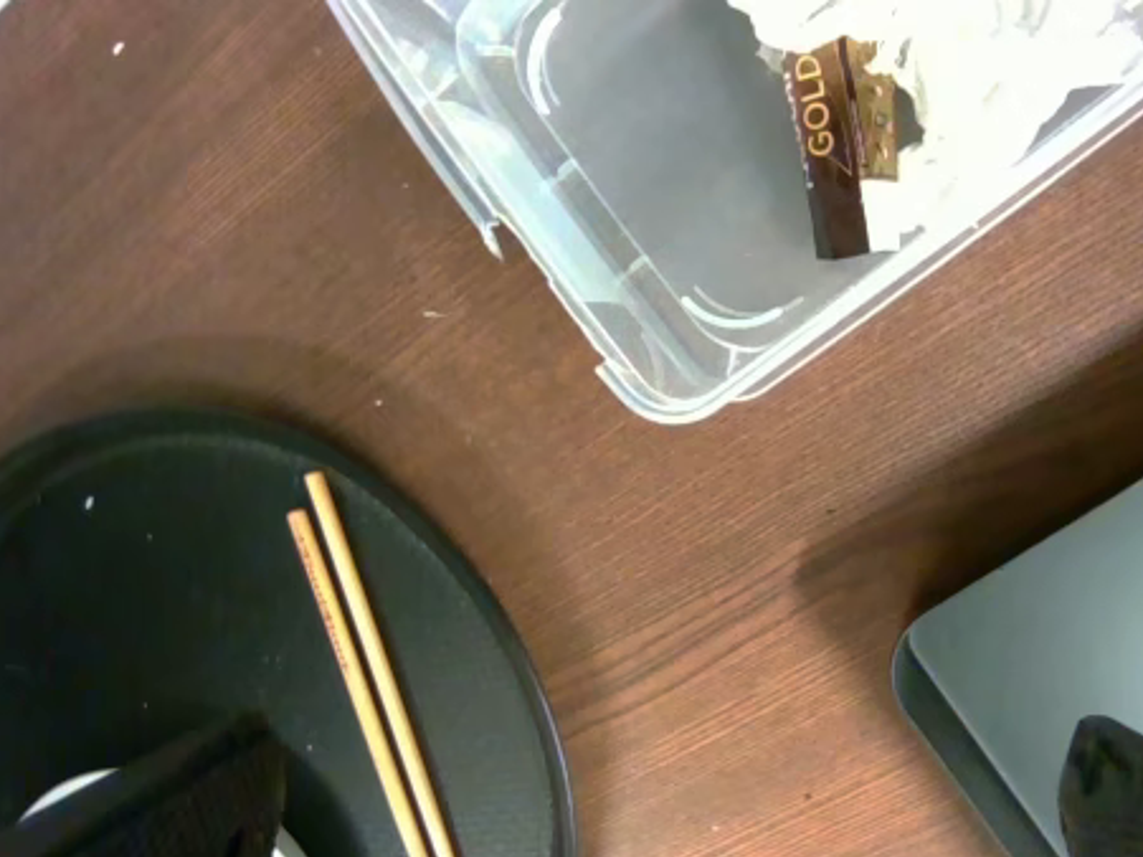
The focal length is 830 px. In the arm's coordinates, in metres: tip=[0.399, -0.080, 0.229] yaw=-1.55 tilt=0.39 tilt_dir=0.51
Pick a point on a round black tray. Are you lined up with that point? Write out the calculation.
Round black tray: pixel (107, 617)
Spot straight below the gripper: (784, 494)
Offset right in the image: about -0.321 m
Offset up in the image: about -0.069 m
Image right, in the arm's axes = (cos(yaw), sin(yaw)) = (cos(-1.55), sin(-1.55)) = (0.021, -1.000)
Image up, in the arm's axes = (-sin(yaw), cos(yaw)) = (1.000, 0.021)
Move = offset right * image right + offset up * image up = -0.321 * (0.021, -1.000) + (-0.069) * (1.000, 0.021) = (-0.076, 0.320) m
Target = tip + move = (0.399, -0.080) + (-0.076, 0.320) = (0.323, 0.240) m
Length of the move = sqrt((-0.076)^2 + 0.320^2) = 0.329 m
Lined up (within 0.02 m)? 0.329 >= 0.02, so no
